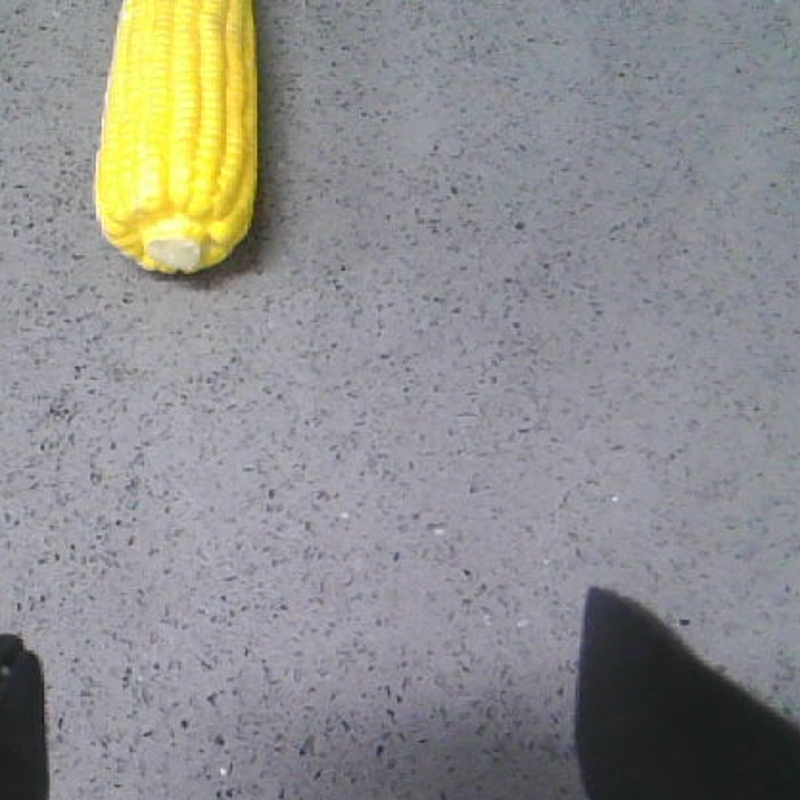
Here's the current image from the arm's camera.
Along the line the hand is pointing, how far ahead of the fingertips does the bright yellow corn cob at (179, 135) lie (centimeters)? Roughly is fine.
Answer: 21 centimeters more.
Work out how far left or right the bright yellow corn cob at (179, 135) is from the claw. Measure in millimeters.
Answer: 42 millimeters to the left.
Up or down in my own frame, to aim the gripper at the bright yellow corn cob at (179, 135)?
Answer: Move the gripper up.
